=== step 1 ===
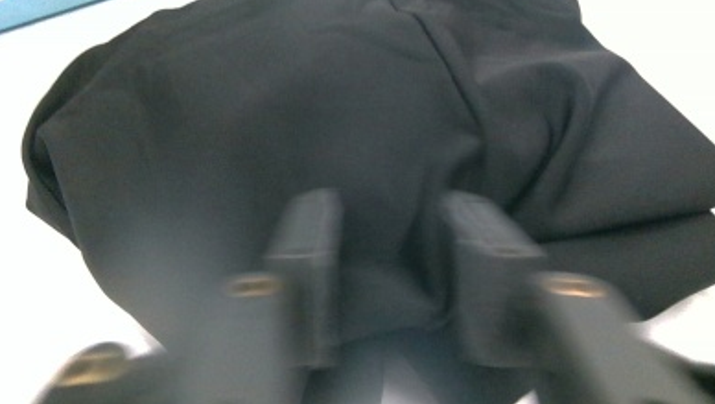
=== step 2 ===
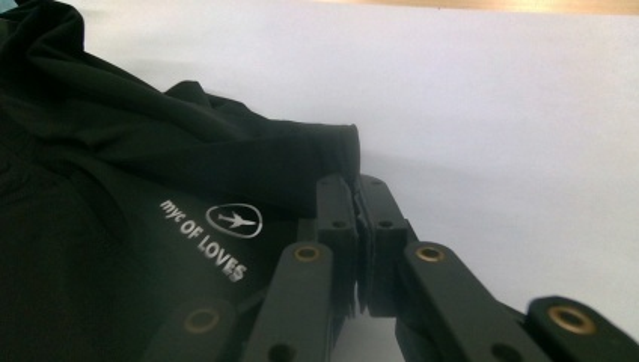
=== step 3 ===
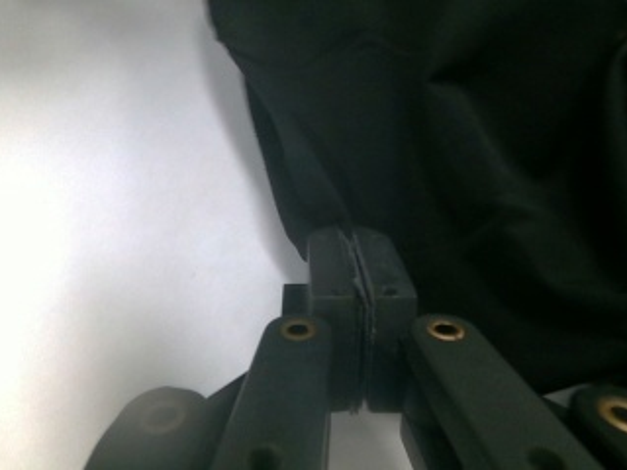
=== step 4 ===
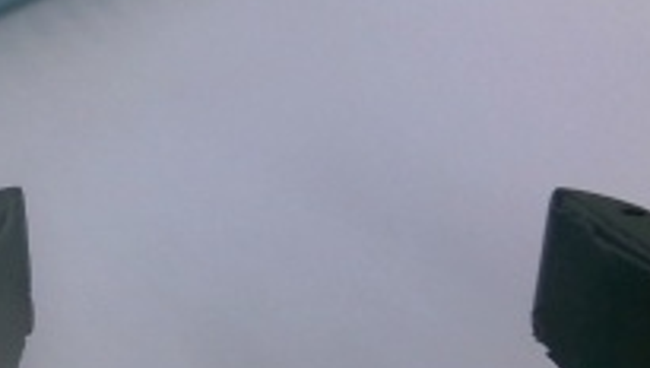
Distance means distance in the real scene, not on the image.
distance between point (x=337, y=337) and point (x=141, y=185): 3.3 inches
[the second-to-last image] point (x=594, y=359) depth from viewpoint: 3.9 inches
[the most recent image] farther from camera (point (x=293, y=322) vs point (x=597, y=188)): point (x=597, y=188)
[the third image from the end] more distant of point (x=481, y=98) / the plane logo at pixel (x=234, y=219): point (x=481, y=98)
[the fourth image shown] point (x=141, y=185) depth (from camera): 8.7 inches
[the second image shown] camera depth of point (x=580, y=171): 6.4 inches
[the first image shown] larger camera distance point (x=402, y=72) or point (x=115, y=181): point (x=402, y=72)
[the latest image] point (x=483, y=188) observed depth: 8.9 inches
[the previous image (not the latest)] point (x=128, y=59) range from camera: 7.3 inches
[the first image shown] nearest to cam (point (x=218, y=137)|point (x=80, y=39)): point (x=218, y=137)
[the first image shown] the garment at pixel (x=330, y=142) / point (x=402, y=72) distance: 2.2 inches
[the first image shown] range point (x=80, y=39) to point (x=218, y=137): 5.9 inches
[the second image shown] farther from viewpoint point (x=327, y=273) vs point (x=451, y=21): point (x=451, y=21)
